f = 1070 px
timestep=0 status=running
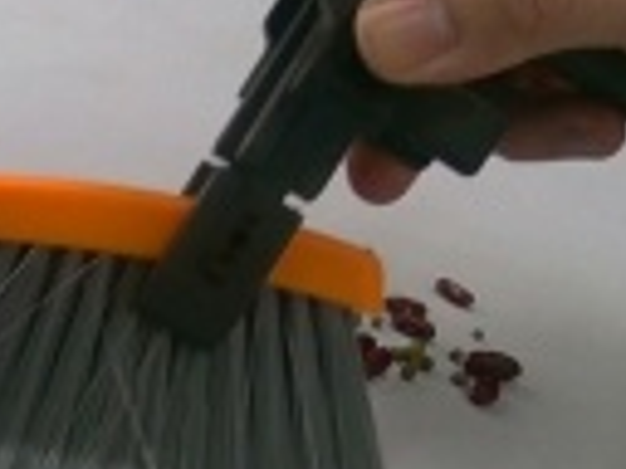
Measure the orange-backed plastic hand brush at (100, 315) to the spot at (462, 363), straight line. 153 mm
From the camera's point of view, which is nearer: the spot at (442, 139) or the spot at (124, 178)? the spot at (442, 139)
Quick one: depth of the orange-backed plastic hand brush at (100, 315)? 249 mm
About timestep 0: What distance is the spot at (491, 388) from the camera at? 353 mm
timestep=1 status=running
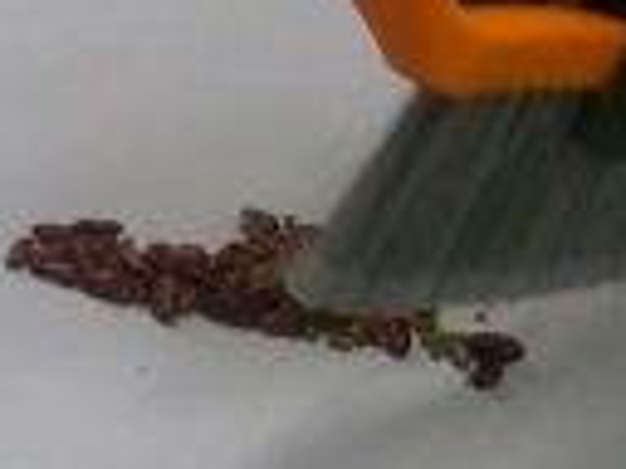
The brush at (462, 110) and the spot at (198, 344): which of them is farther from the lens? the spot at (198, 344)
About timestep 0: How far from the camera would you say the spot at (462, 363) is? 365 mm
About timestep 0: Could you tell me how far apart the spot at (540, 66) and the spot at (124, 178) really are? 198 mm
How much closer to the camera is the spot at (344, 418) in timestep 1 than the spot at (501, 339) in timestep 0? 79 mm
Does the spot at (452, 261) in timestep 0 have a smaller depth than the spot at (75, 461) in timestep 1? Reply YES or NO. NO
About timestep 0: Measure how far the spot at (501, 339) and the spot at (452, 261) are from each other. 51 mm
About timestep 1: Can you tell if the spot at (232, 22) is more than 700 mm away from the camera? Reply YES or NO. NO
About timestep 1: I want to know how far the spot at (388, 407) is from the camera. 318 mm
